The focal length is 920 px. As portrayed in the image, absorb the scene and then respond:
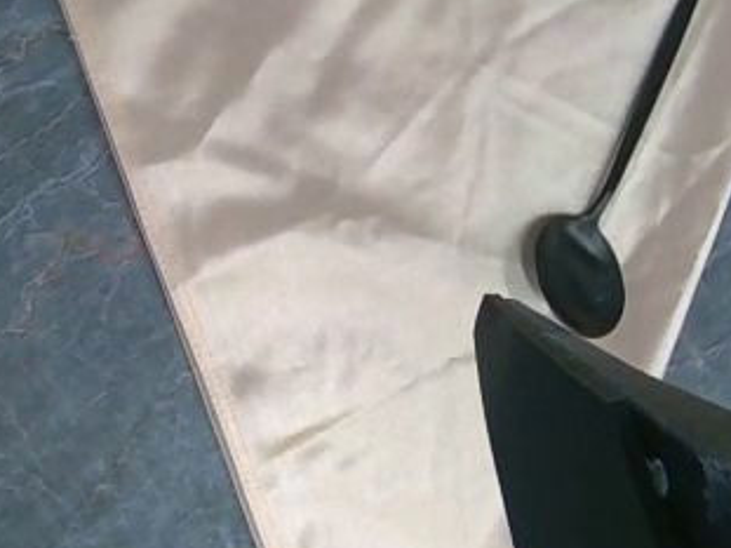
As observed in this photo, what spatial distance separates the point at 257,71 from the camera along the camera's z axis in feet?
1.136

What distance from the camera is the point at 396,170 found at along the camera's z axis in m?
0.375

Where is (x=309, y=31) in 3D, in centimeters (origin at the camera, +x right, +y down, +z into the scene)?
(-2.2, -9.4, 35.4)

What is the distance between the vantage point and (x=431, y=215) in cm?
38.4

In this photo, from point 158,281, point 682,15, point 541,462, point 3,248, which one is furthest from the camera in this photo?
point 682,15

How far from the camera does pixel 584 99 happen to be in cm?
41.0

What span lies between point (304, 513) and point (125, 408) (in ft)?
0.279

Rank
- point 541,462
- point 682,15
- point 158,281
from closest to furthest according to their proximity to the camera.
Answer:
point 541,462 → point 158,281 → point 682,15

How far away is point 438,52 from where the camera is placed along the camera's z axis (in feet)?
1.242

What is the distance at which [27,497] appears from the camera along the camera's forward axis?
326mm

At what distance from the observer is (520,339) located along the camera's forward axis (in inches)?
5.26

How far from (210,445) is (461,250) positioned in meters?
0.130

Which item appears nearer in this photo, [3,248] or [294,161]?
[3,248]

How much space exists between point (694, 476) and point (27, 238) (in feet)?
0.902

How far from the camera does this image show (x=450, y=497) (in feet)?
1.310

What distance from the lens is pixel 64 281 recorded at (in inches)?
12.76

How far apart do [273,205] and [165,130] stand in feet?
0.168

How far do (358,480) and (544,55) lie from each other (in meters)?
0.193

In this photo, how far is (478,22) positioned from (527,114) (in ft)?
0.145

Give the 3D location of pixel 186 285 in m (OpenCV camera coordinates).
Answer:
(-0.067, 0.004, 0.343)

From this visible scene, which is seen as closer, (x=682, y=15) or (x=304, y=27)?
(x=304, y=27)

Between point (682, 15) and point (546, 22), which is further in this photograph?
point (682, 15)

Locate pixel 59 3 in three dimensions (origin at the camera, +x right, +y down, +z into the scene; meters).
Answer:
(-0.109, -0.097, 0.313)
